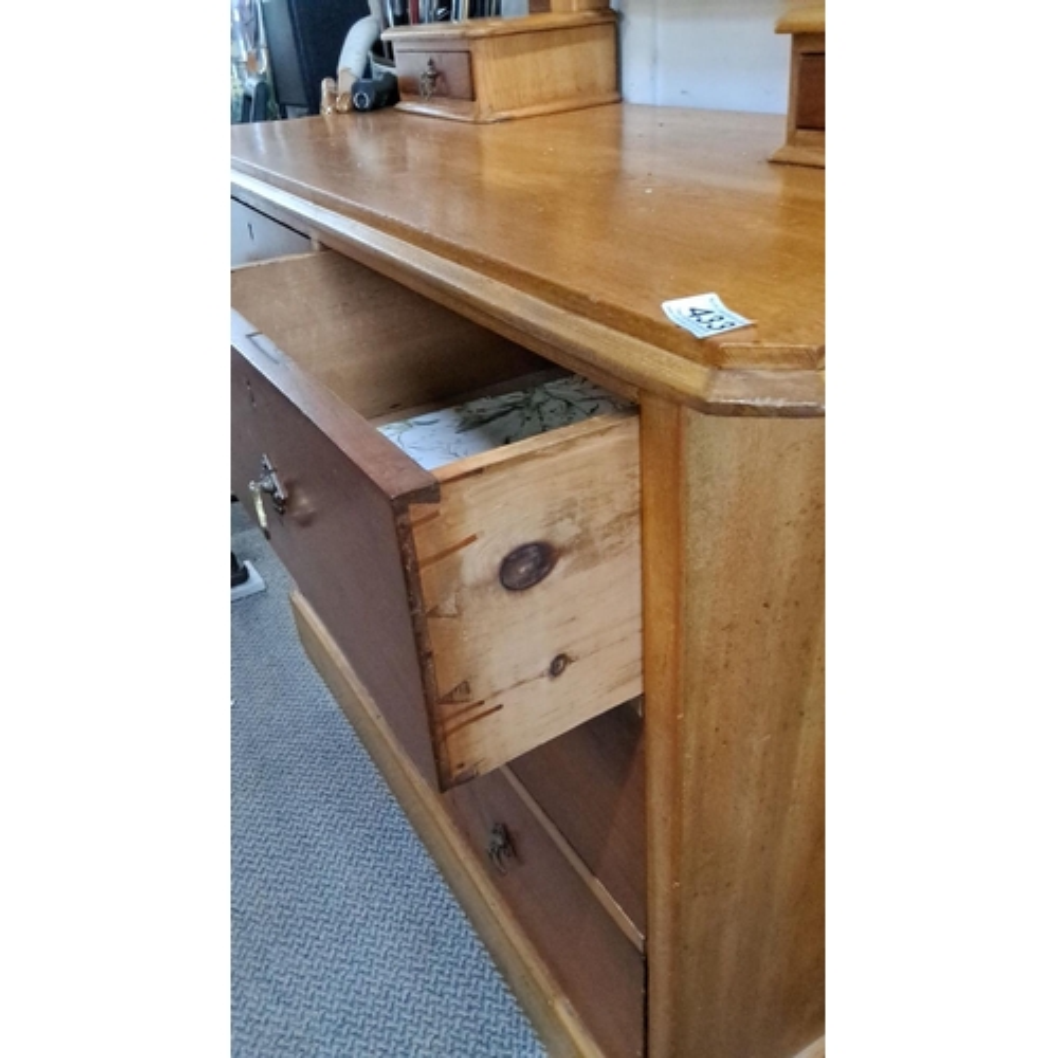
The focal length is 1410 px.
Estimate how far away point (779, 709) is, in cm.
101.5
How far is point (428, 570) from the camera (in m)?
0.860
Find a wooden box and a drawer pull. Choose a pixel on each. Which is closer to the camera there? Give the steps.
Wooden box: pixel (506, 66), depth: about 157.2 cm
Drawer pull: pixel (271, 489), depth: about 106.2 cm
Comparison: 106.2 < 157.2
Answer: drawer pull
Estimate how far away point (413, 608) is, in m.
0.870
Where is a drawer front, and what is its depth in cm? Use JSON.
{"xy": [333, 523], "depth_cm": 94.3}
